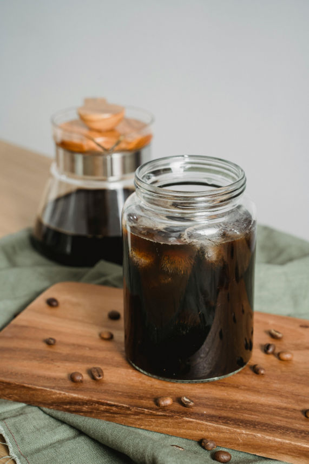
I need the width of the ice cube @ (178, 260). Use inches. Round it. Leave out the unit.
1
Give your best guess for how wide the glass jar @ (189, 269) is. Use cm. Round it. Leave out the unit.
9
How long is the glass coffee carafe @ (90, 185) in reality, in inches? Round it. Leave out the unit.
6
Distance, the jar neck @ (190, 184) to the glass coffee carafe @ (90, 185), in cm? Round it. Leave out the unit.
18
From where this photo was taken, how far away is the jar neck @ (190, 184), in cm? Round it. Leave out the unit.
62
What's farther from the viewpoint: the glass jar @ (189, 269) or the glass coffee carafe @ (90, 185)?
glass coffee carafe
